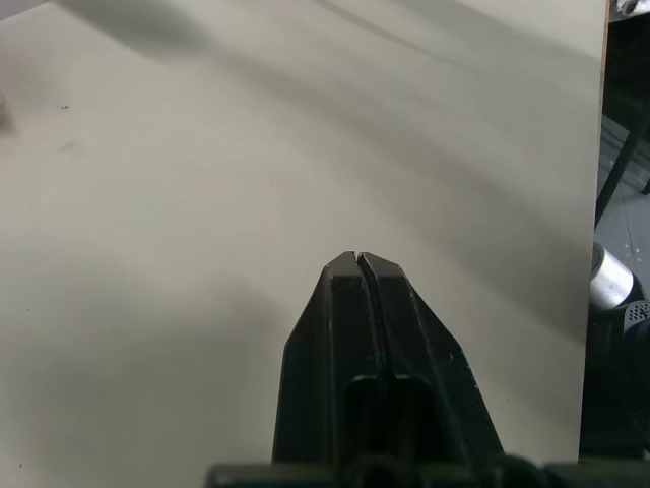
Along the viewing direction, how far away is the spot at (398,143)? Report lengths in cm. Reply in plain English.
Answer:
The depth is 23.0 cm.
The spot at (361,163) is how far from the camera? Report lengths in cm. Reply in plain English.
Answer:
The camera is 21.2 cm from the spot at (361,163).
farther from camera: the spot at (102,41) or the spot at (371,40)? Reply in plain English.
Answer:
The spot at (371,40), it's more distant.
Of the spot at (420,172) and the spot at (63,146), which is a longer way from the camera? Reply in plain English.
Answer:
The spot at (420,172) is deeper.
Judging from the image, how far is the spot at (420,172) from the spot at (371,40)? Report lengths in cm. Reply in plain English.
Answer:
Approximately 12.6 cm.
What's the depth of the spot at (589,189) in this frame? Report lengths in cm. Reply in plain English.
Answer:
Maybe 25.4 cm.
